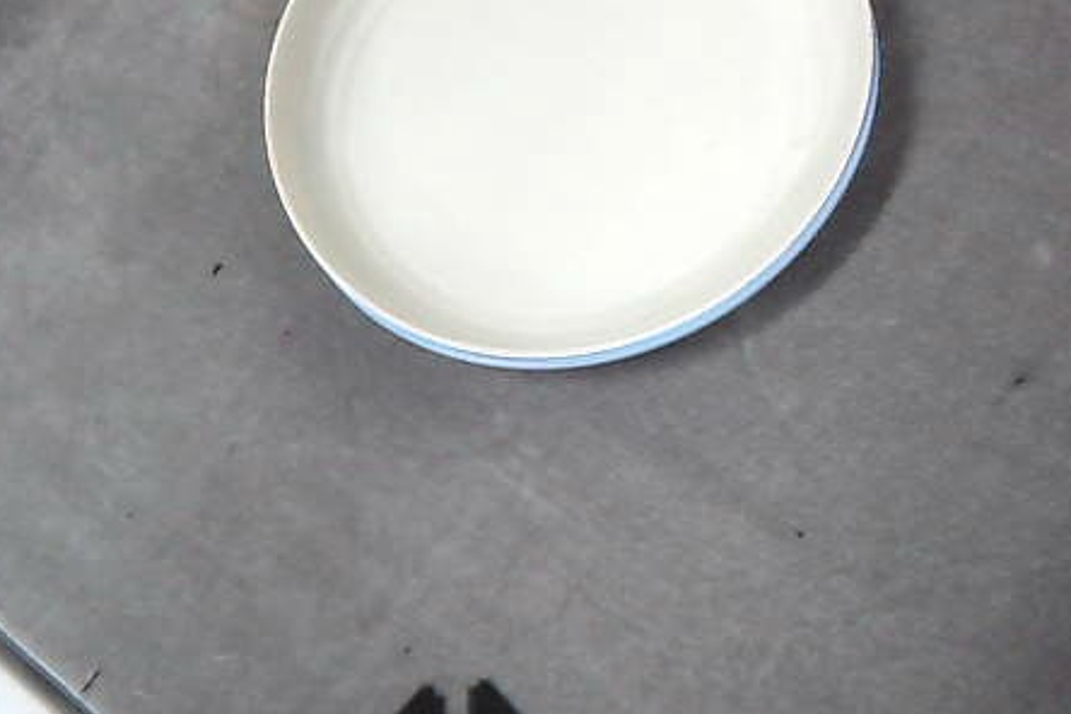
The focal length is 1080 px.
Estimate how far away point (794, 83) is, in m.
0.361
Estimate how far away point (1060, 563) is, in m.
0.306
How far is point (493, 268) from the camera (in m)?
0.375
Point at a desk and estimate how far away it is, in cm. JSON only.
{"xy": [867, 681], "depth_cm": 31.0}
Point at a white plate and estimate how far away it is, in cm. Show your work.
Pixel: (572, 102)
Opposite edges: (264, 126), (871, 126)
Apparent size = 871 - 264 = 607 px
True size ≈ 20.6 cm
Depth = focal length × true size / apparent size = 1080 × 20.6 / 607 = 36.7 cm
